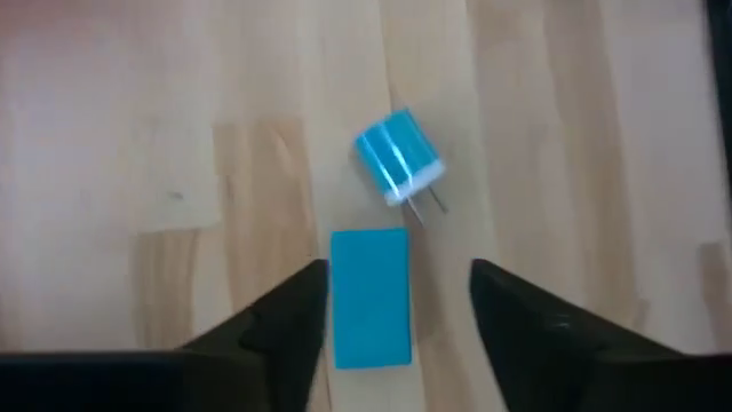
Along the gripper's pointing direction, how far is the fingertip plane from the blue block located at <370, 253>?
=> Approximately 4.9 centimetres.
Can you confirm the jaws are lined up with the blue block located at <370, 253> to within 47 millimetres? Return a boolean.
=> true
